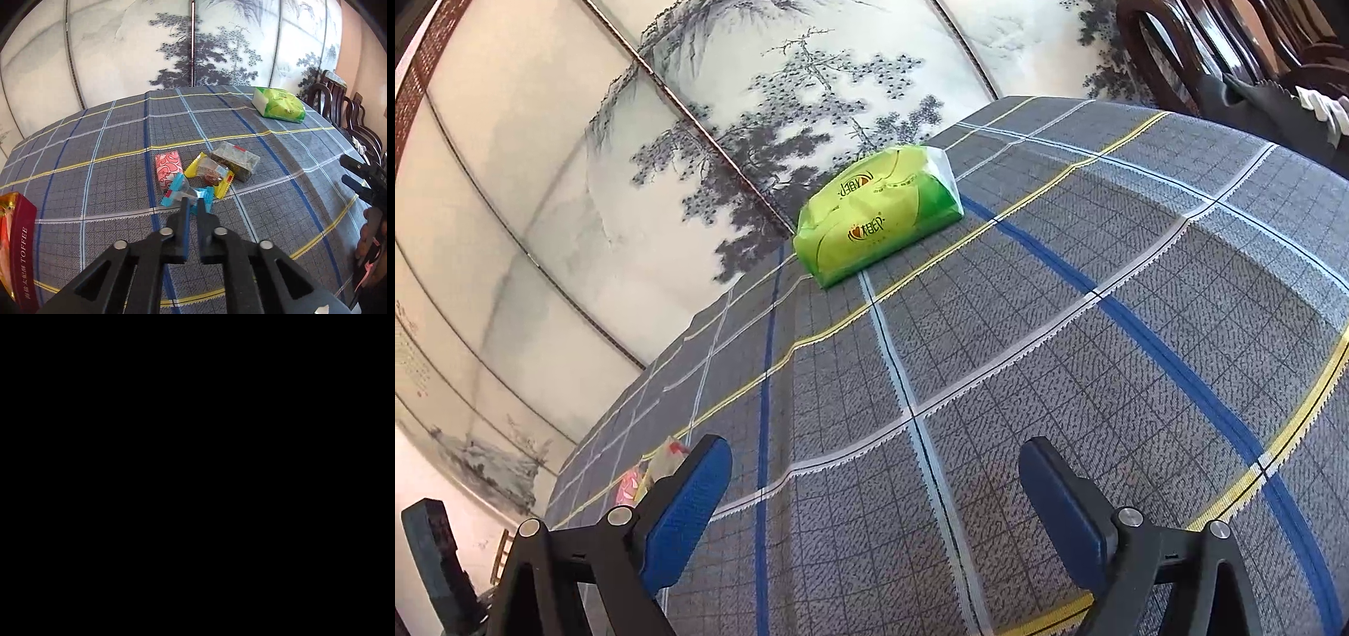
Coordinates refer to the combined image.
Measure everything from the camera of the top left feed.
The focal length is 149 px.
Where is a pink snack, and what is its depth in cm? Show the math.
Location: (168, 166)
Opposite edges: (156, 173), (182, 168)
Apparent size = √((182 - 156)² + (173 - 168)²) = 26 px
True size ≈ 3.4 cm
Depth = focal length × true size / apparent size = 149 × 3.4 / 26 = 19.5 cm
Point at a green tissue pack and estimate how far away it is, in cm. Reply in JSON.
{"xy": [278, 105], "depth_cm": 29.4}
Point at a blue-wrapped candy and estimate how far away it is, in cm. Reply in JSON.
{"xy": [187, 192], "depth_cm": 16.2}
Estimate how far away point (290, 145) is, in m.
0.26
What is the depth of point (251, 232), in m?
0.15
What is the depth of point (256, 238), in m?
0.14
